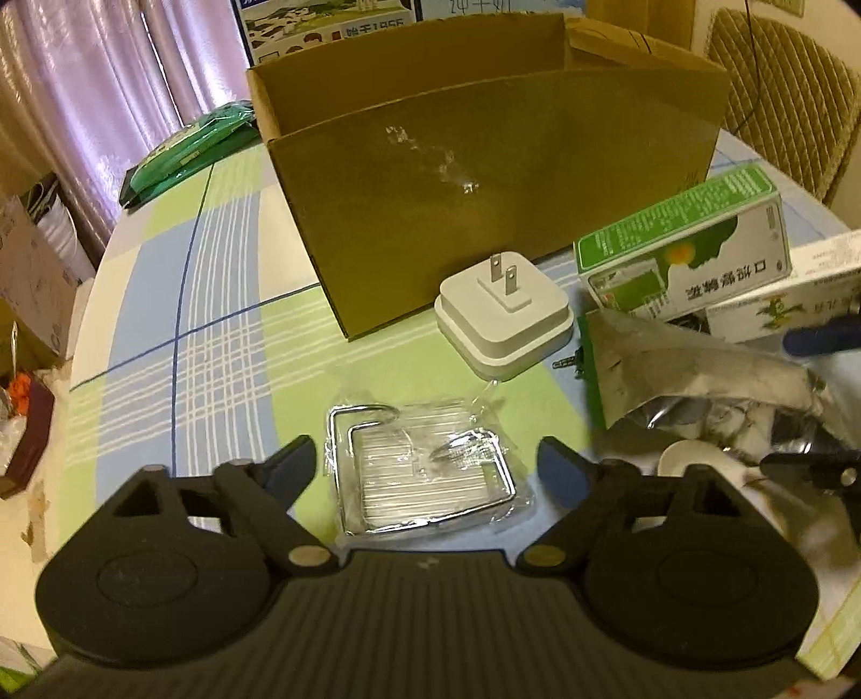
Which item needs a wide doorway for the arm to carry it through, the cardboard box near (498, 132) or the white plug adapter?
=> The cardboard box
Which would leave more of the scene visible when the robot holds it up to its camera, the white plug adapter or the cardboard box near (498, 132)?
=> The white plug adapter
